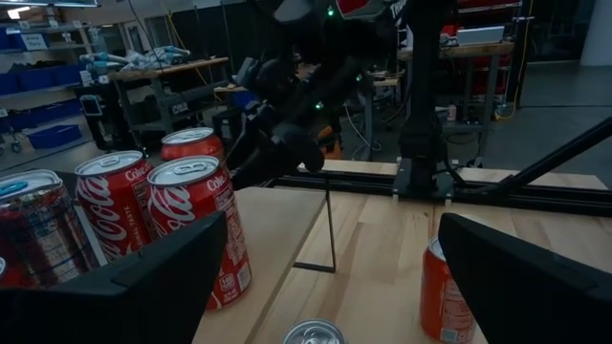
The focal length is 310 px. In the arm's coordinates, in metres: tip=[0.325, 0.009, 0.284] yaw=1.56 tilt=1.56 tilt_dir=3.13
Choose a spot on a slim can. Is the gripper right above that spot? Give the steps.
Slim can: at (45, 245)
Going straight down, the gripper lands: below the image
Gap right in the image ≈ -0.199 m
Gap up in the image ≈ 0.089 m
Image right, in the arm's axes = (cos(yaw), sin(yaw)) = (cos(1.56), sin(1.56)) = (0.011, 1.000)
Image up, in the arm's axes = (-sin(yaw), cos(yaw)) = (-1.000, 0.011)
Move = gap right · image right + gap up · image up = -0.199 · (0.011, 1.000) + 0.089 · (-1.000, 0.011) = (-0.091, -0.198) m
New position = tip + move = (0.325, 0.009) + (-0.091, -0.198) = (0.234, -0.189) m
Length of the move = √((-0.091)² + (-0.198)²) = 0.218 m
Lined up (within 0.02 m)? 0.218 ≥ 0.02, so no
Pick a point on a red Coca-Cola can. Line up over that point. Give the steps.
Red Coca-Cola can: at (192, 190)
Going straight down, the gripper lands: below the image
Gap right in the image ≈ -0.097 m
Gap up in the image ≈ 0.115 m
Image right, in the arm's axes = (cos(yaw), sin(yaw)) = (cos(1.56), sin(1.56)) = (0.011, 1.000)
Image up, in the arm's axes = (-sin(yaw), cos(yaw)) = (-1.000, 0.011)
Move = gap right · image right + gap up · image up = -0.097 · (0.011, 1.000) + 0.115 · (-1.000, 0.011) = (-0.116, -0.096) m
New position = tip + move = (0.325, 0.009) + (-0.116, -0.096) = (0.209, -0.087) m
Length of the move = √((-0.116)² + (-0.096)²) = 0.151 m
Lined up before moving (within 0.02 m)? 0.151 ≥ 0.02, so no
